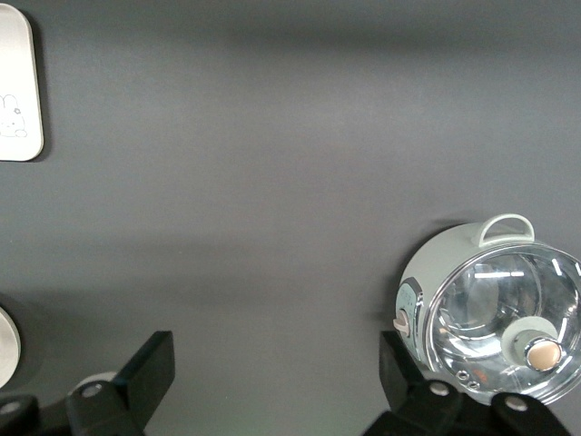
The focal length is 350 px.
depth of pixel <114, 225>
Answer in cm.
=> 57.3cm
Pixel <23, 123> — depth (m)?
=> 0.534m
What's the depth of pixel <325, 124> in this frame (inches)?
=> 21.4in
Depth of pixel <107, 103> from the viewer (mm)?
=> 535mm
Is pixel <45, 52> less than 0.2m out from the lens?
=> no
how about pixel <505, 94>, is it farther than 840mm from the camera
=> no
